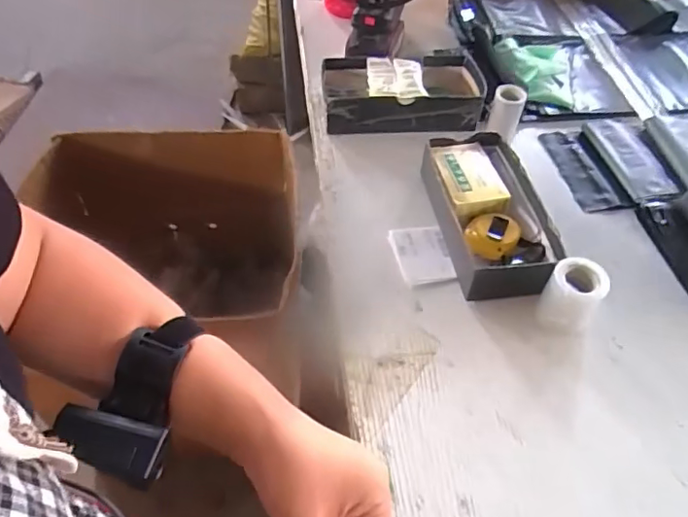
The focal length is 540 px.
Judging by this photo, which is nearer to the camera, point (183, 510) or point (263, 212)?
point (183, 510)

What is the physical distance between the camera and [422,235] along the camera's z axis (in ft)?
2.147

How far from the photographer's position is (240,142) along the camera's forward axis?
1.205 metres

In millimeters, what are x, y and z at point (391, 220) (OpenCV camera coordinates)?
(59, -48, 679)

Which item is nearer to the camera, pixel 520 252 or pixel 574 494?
pixel 574 494

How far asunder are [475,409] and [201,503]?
0.942m

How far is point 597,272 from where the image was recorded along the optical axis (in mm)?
535

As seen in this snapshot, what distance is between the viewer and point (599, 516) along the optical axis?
45.8 centimetres

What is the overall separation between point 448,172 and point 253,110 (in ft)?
5.706

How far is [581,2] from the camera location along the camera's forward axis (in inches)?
41.03

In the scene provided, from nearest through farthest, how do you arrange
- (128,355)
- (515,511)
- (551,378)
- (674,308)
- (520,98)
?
(128,355), (515,511), (551,378), (674,308), (520,98)

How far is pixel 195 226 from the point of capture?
4.679 feet

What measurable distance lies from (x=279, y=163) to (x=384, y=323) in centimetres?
75.8

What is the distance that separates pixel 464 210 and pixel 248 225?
0.889 meters

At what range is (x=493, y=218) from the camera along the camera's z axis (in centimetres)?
61.4

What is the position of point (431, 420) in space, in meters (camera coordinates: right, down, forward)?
(0.082, 0.151, 0.509)

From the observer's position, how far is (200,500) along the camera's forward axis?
4.038 feet

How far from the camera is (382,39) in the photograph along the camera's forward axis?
2.764ft

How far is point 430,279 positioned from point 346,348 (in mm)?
129

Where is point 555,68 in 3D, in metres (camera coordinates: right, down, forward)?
(0.329, -0.296, 0.847)

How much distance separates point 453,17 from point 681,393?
2.245ft

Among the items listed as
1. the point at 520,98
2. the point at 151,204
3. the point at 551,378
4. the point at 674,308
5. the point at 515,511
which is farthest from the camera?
the point at 151,204

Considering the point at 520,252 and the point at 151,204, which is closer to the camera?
the point at 520,252
